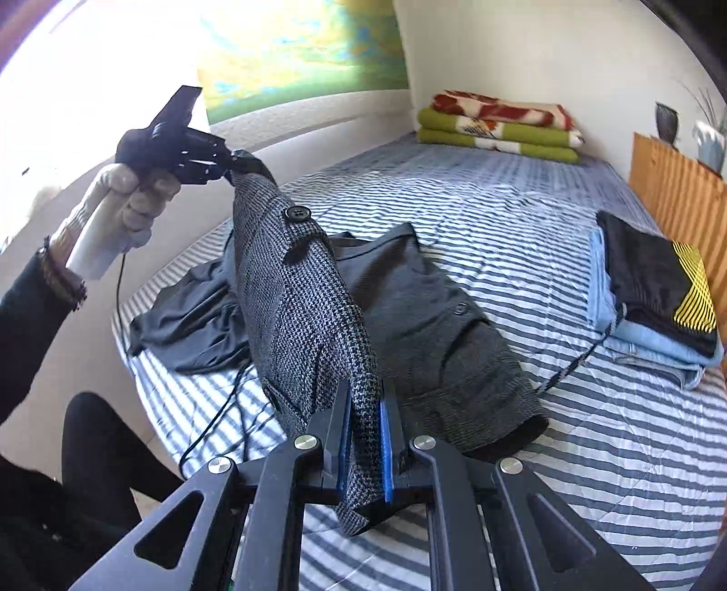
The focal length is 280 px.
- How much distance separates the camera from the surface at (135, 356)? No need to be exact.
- 442mm
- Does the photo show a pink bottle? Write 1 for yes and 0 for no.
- 0
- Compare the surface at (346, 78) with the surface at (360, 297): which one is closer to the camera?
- The surface at (360, 297)
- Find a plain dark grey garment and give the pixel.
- (190, 314)
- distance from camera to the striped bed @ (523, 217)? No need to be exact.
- 568mm
